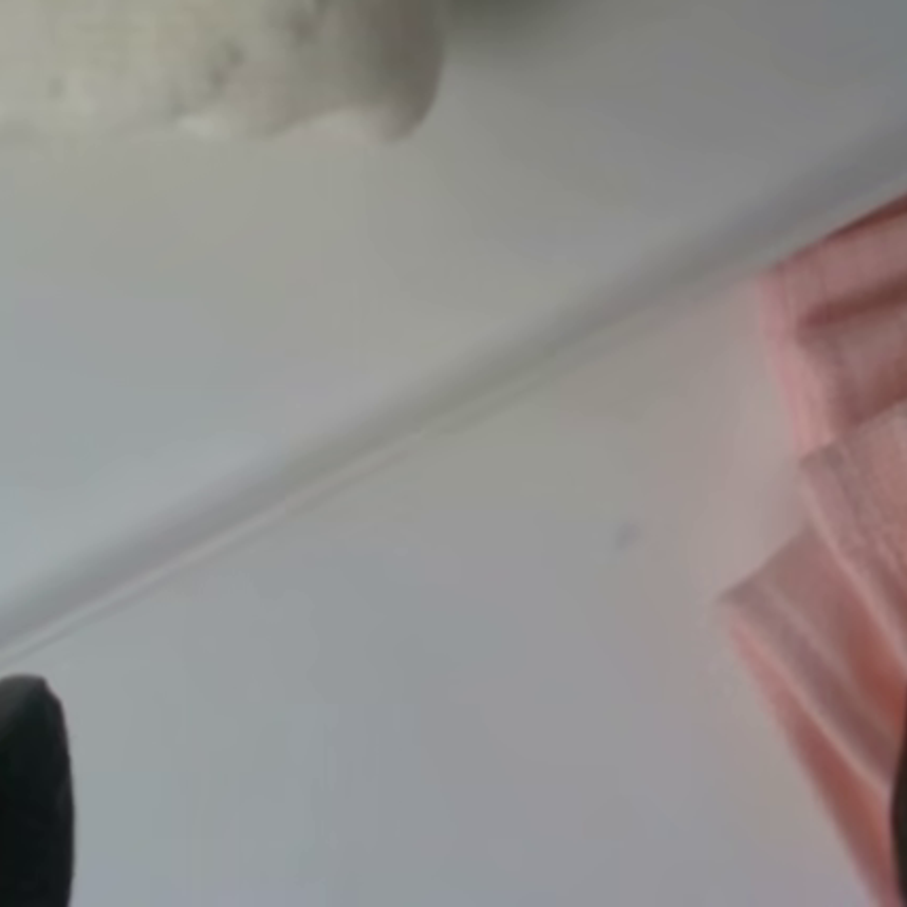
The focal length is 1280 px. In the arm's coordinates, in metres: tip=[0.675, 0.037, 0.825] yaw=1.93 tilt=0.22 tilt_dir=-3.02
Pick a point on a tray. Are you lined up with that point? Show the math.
Tray: pixel (168, 381)
Spot straight below the gripper: (422, 484)
Offset right in the picture ≈ -0.040 m
Offset up in the picture ≈ 0.019 m
Picture right, in the arm's axes = (cos(yaw), sin(yaw)) = (cos(1.93), sin(1.93)) = (-0.352, 0.936)
Picture up, in the arm's axes = (-sin(yaw), cos(yaw)) = (-0.936, -0.352)
Move = offset right × picture right + offset up × picture up = -0.040 × (-0.352, 0.936) + 0.019 × (-0.936, -0.352) = (-0.004, -0.044) m
New position = tip + move = (0.675, 0.037) + (-0.004, -0.044) = (0.671, -0.007) m
Distance to move = √((-0.004)² + (-0.044)²) = 0.044 m
Lined up (within 0.02 m)? 0.044 ≥ 0.02, so no
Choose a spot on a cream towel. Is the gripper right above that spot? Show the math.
Cream towel: pixel (83, 17)
Spot straight below the gripper: (422, 484)
Offset right in the picture ≈ -0.033 m
Offset up in the picture ≈ 0.066 m
Picture right, in the arm's axes = (cos(yaw), sin(yaw)) = (cos(1.93), sin(1.93)) = (-0.352, 0.936)
Picture up, in the arm's axes = (-sin(yaw), cos(yaw)) = (-0.936, -0.352)
Move = offset right × picture right + offset up × picture up = -0.033 × (-0.352, 0.936) + 0.066 × (-0.936, -0.352) = (-0.050, -0.054) m
New position = tip + move = (0.675, 0.037) + (-0.050, -0.054) = (0.625, -0.017) m
Distance to move = √((-0.050)² + (-0.054)²) = 0.074 m
Lined up (within 0.02 m)? 0.074 ≥ 0.02, so no
